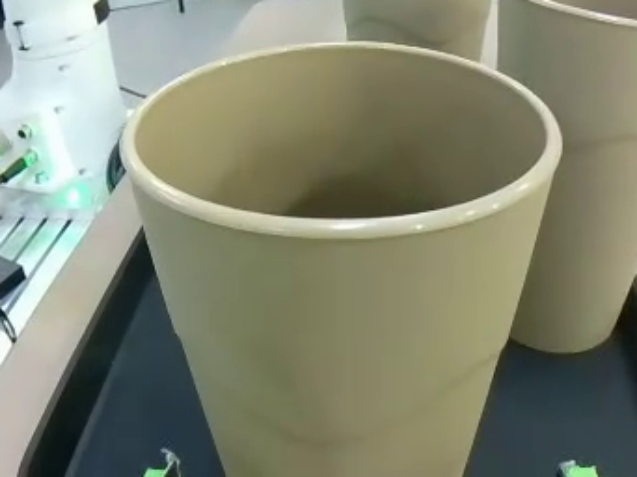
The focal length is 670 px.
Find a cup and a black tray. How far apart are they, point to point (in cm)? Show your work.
Cup: pixel (343, 198), depth ≈ 18.5 cm
Black tray: pixel (604, 408), depth ≈ 27.5 cm
Difference in the image plane ≈ 13.4 cm
Depth difference = 27.5 - 18.5 = 9.0 cm
Straight-line distance = √(difference in the image plane² + depth difference²) = √(13.4² + 9.0²) = 16.1 cm
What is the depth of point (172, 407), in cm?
27.8
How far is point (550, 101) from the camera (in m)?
0.223
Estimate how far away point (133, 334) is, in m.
0.312
